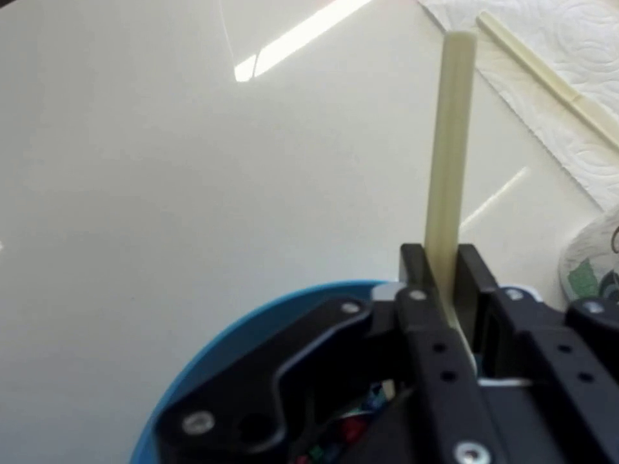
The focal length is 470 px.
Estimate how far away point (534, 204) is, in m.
0.28
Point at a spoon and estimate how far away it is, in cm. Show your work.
Pixel: (449, 142)
Endpoints: (430, 176), (464, 178)
Size in pixels = √((464 − 430)² + (178 − 176)²) = 34 px
Actual size ≈ 1.1 cm
Depth = focal length × actual size / size in pixels = 470 × 1.1 / 34 = 15.2 cm
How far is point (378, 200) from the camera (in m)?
0.27
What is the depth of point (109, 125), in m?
0.27
